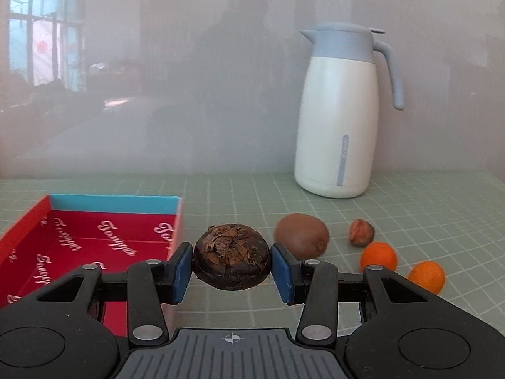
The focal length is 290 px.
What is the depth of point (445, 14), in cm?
41.5
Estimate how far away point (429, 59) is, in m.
0.454
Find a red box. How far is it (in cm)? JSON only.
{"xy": [69, 231], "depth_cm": 29.8}
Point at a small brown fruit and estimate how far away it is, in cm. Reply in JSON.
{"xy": [362, 233], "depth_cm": 29.1}
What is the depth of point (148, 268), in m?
0.093
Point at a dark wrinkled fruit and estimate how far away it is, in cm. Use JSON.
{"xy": [231, 257], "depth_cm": 12.4}
